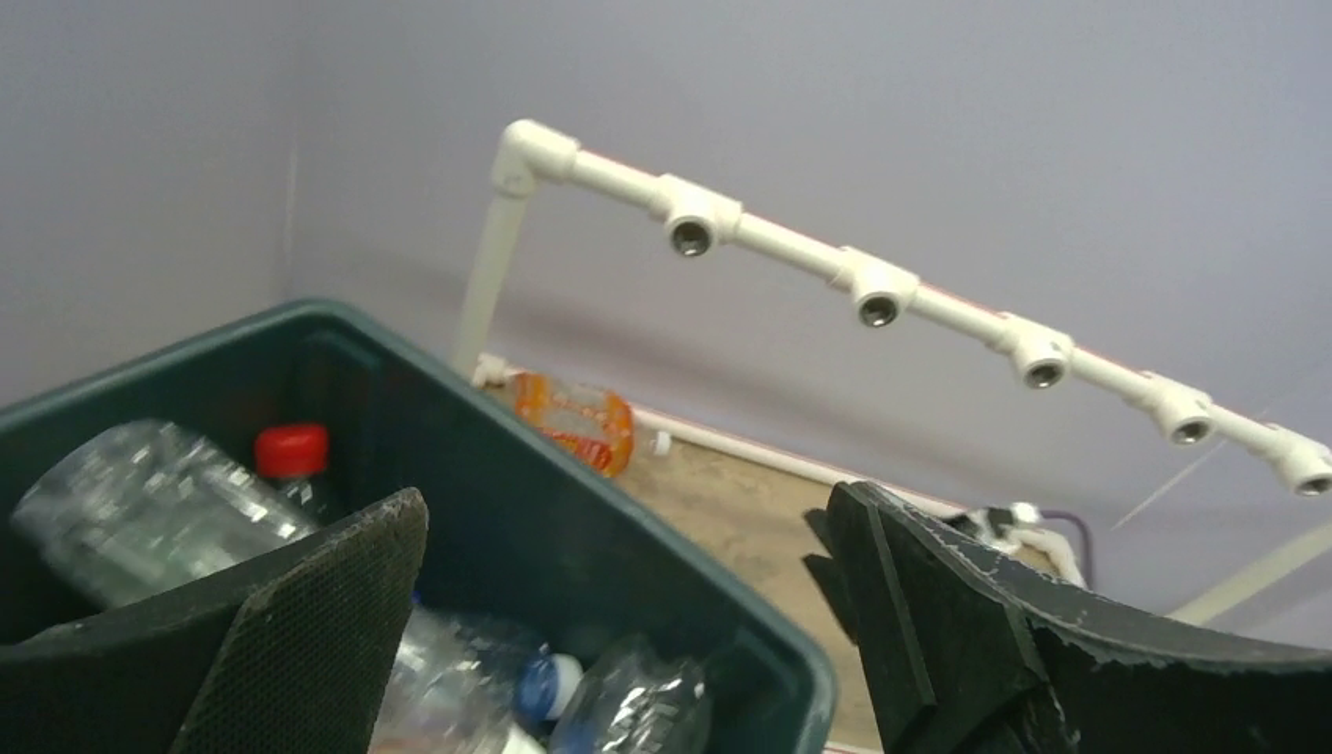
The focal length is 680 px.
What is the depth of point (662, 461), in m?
0.845
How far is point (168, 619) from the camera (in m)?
0.076
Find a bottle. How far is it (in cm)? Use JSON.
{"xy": [640, 707], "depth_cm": 29.4}
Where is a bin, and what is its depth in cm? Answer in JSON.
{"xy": [552, 553], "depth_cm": 34.1}
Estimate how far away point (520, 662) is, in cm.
34.9
